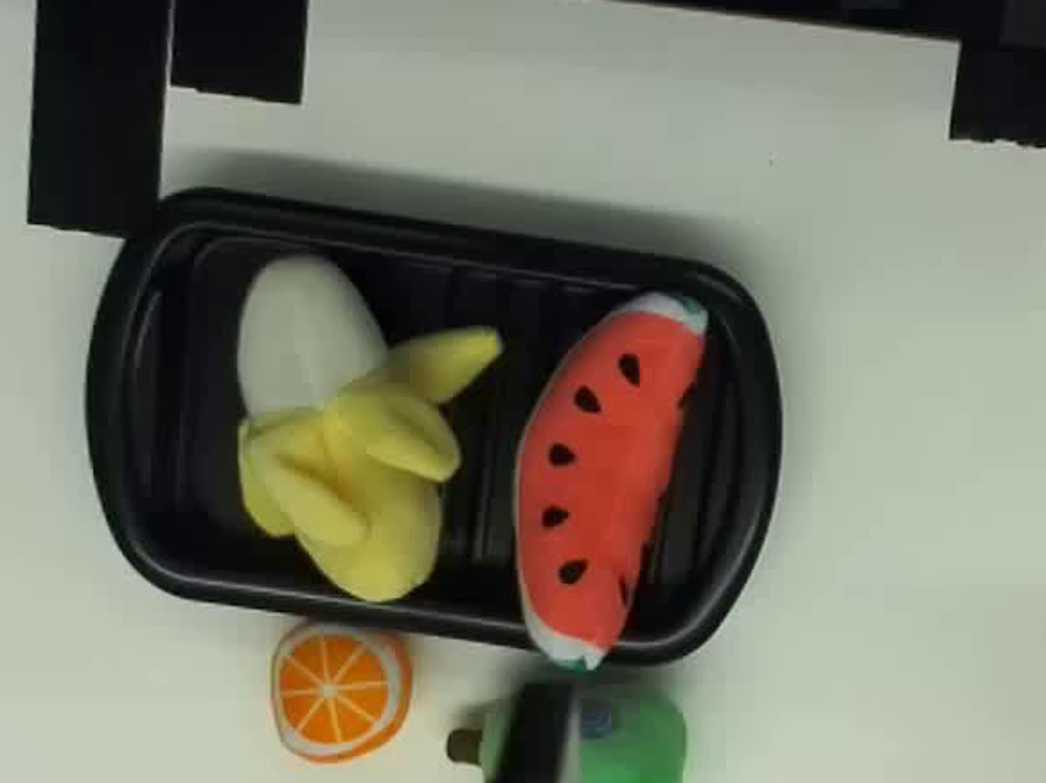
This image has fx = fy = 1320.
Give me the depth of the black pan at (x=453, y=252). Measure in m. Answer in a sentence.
The depth of the black pan at (x=453, y=252) is 0.475 metres.
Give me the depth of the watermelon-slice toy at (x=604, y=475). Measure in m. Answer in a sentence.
The depth of the watermelon-slice toy at (x=604, y=475) is 0.466 metres.
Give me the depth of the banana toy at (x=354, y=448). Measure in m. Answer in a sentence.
The depth of the banana toy at (x=354, y=448) is 0.466 metres.
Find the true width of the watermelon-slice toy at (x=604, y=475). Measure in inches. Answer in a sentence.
The true width of the watermelon-slice toy at (x=604, y=475) is 2.1 inches.
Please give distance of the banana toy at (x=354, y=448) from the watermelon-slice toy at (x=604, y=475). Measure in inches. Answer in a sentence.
Measured point to point, the banana toy at (x=354, y=448) and the watermelon-slice toy at (x=604, y=475) are 3.5 inches apart.
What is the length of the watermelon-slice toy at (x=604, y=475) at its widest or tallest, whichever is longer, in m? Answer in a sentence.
Along its longest axis, the watermelon-slice toy at (x=604, y=475) measures 0.129 metres.
